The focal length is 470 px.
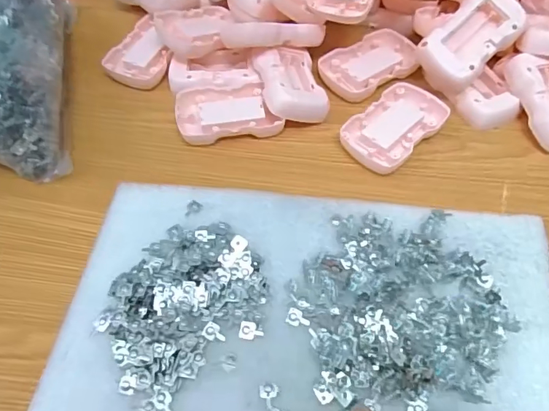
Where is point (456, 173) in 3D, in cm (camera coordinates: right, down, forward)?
(14.1, -2.5, 36.6)

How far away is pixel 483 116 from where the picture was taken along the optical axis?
38.9cm

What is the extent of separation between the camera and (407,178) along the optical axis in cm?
35.9

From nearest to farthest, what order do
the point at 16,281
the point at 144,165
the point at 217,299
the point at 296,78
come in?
the point at 217,299, the point at 16,281, the point at 144,165, the point at 296,78

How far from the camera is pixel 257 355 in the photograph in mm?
280

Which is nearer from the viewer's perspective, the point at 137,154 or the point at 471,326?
the point at 471,326

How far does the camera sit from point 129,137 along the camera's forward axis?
38.9 cm

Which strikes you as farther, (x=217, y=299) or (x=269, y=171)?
(x=269, y=171)

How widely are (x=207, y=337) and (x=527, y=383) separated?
18.6 cm

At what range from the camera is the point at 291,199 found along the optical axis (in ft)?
1.13

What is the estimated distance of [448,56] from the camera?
1.256 feet

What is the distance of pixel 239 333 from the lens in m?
0.28

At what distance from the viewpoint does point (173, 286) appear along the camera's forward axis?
30.0 centimetres

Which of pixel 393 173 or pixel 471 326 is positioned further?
pixel 393 173

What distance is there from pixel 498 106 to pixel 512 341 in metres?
0.20

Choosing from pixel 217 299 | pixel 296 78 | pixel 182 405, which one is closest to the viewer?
pixel 182 405

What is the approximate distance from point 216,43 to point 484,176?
0.25 m

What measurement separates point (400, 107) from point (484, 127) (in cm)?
7.2

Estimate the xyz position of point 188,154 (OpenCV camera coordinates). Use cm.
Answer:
(-6.9, -4.1, 37.8)

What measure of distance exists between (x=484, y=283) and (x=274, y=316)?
13.3cm

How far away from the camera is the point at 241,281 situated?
30.3 cm

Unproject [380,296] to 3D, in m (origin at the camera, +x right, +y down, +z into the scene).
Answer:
(0.066, 0.057, 0.293)
